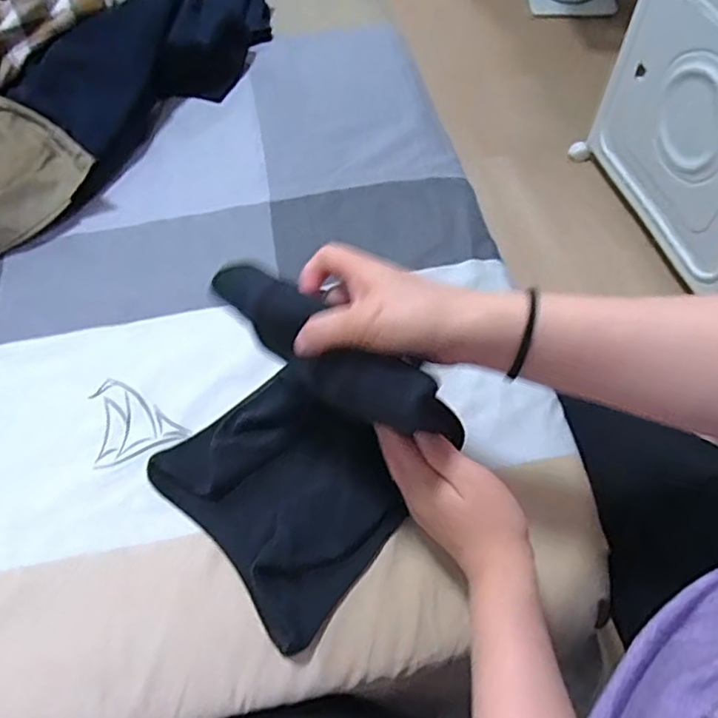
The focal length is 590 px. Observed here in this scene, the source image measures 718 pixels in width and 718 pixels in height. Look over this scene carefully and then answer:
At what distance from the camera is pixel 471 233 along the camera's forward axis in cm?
66.8

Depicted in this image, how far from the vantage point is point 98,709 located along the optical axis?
1.522 ft

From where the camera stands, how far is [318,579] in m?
0.480

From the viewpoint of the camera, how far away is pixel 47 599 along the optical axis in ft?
1.611

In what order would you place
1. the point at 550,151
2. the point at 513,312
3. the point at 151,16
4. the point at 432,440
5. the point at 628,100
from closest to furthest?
the point at 513,312 < the point at 432,440 < the point at 151,16 < the point at 628,100 < the point at 550,151

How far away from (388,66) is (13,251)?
54.6 cm

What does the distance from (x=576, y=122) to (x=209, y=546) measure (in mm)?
1741

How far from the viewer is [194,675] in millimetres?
478

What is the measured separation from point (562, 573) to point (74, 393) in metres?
0.480

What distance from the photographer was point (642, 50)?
4.148 feet

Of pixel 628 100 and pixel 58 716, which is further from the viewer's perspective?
pixel 628 100

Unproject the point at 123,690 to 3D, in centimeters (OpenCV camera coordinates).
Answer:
(-18.7, 26.3, 47.2)

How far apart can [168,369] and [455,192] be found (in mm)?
386

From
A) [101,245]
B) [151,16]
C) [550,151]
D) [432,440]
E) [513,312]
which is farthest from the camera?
[550,151]

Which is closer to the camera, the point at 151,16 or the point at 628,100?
the point at 151,16

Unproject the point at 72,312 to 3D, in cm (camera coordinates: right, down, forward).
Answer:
(-30.3, -4.9, 62.9)

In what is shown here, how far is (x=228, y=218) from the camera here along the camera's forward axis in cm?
69.6

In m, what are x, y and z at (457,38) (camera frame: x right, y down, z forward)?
(0.306, -0.991, 1.837)

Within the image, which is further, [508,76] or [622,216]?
[508,76]

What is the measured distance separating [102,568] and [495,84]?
5.886 ft

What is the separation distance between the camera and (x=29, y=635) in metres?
0.480

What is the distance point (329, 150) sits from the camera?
0.762m

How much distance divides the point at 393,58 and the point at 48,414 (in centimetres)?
65.4
